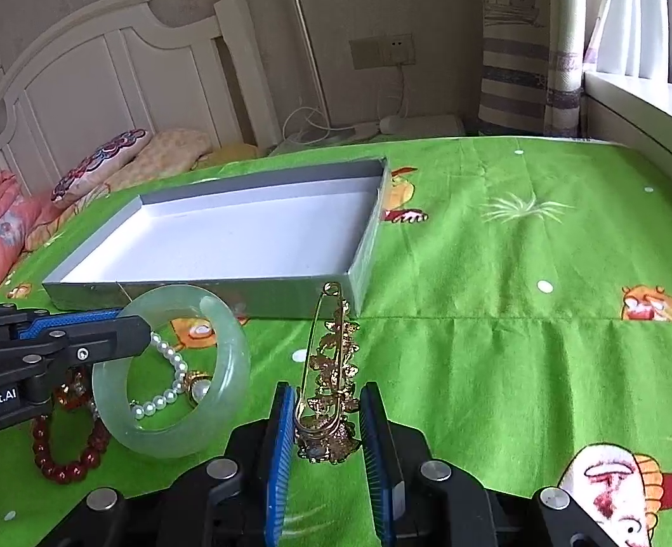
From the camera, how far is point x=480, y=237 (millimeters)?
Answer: 262 mm
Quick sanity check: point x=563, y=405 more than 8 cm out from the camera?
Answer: Yes
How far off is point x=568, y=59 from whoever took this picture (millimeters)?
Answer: 411 mm
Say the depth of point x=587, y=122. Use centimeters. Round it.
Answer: 48 cm
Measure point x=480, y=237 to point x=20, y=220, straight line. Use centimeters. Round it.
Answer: 138 cm
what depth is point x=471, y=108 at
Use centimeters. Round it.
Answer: 100 cm
